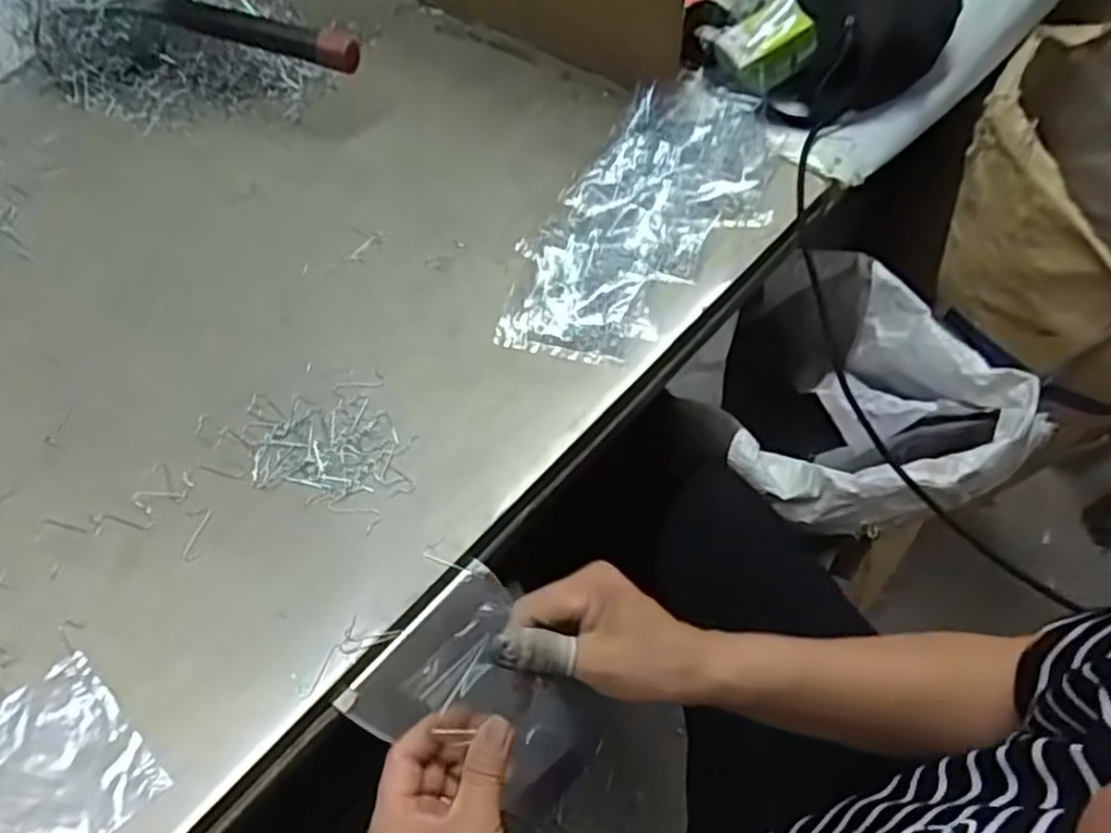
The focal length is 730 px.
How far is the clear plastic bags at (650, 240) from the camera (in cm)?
57.3
